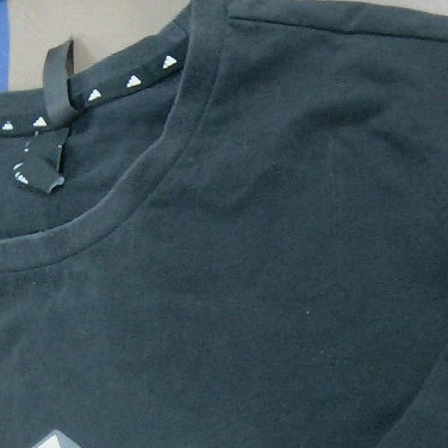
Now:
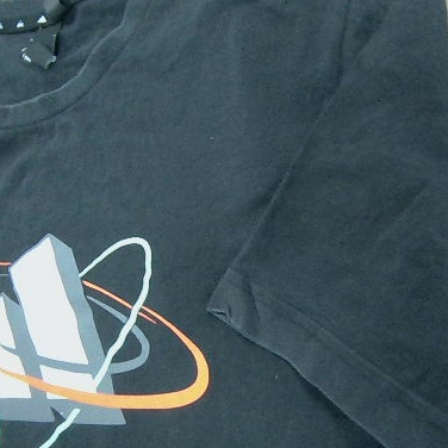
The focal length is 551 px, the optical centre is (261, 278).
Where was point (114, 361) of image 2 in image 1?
out of view
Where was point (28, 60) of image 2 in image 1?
[23, 181]
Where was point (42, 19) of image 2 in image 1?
[40, 122]
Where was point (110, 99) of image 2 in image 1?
[147, 242]
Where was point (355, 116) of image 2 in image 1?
out of view
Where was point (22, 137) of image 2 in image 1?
[13, 286]
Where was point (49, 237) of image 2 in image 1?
[56, 436]
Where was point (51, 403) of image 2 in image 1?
out of view
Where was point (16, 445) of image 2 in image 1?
out of view
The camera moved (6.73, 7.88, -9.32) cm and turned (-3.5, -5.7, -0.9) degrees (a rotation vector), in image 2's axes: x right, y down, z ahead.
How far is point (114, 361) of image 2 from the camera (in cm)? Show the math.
Same point in image 1: out of view, so can't triangulate
Estimated depth: about 31.3 cm
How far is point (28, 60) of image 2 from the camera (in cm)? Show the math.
Same point in image 1: (23, 181)
Lens distortion: small
Corrected for the turn = (23, 181) rotated by (3.5, 5.7, 0.9) degrees = (85, 147)
Disparity in y = 147 - 60 = 87 px
Pixels from centre = 147 - 278 = -131 px
Depth = (focal length * move down - pixels from centre * move ahead) / disparity = (551 * 7.88 - (-131) * (-9.32)) / 87 = (4341.88 - 1220.92) / 87 = 3120.96 / 87 = 35.9 cm
